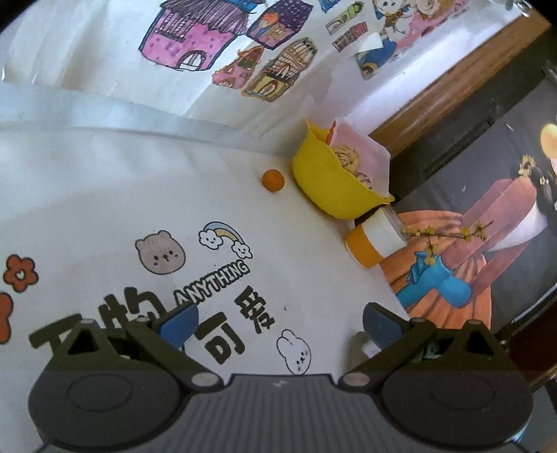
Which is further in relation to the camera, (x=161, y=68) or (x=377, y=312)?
(x=161, y=68)

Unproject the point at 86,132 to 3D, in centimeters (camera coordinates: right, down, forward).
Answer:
(-16.2, -9.2, 15.6)

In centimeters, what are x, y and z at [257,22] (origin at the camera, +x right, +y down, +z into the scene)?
(-2.0, -18.7, 15.9)

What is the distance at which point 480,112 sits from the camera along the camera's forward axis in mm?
532

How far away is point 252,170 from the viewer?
35.4 centimetres

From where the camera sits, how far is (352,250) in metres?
0.441

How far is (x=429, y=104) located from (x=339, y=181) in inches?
12.45

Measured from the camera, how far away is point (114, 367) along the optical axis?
55 mm

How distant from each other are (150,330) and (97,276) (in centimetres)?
6.6

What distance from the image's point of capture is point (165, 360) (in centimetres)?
6.6

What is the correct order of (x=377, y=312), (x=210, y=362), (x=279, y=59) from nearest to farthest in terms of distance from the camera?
1. (x=377, y=312)
2. (x=210, y=362)
3. (x=279, y=59)

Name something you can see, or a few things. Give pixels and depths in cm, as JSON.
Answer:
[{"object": "yellow bowl", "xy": [331, 188], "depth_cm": 39.8}, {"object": "stray orange fruit", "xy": [273, 179], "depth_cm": 34.7}, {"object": "white table", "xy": [104, 195], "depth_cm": 14.7}]

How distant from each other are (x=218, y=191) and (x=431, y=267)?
2.319ft

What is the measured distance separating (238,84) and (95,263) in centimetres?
21.4

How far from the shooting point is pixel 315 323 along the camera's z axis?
0.247 meters

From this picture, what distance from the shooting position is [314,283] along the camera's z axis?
29.5cm

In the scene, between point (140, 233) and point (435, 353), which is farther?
point (140, 233)

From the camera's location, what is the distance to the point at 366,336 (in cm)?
28.8
